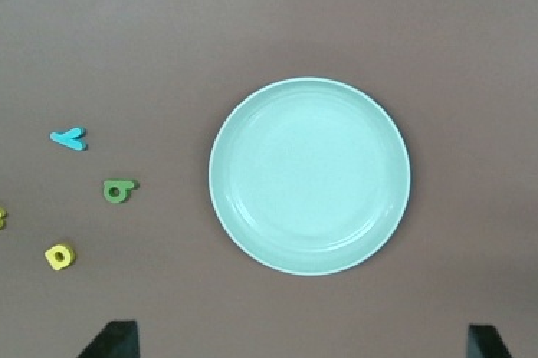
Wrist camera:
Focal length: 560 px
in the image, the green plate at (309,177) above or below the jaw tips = above
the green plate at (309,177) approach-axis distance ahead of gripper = 40.2 centimeters
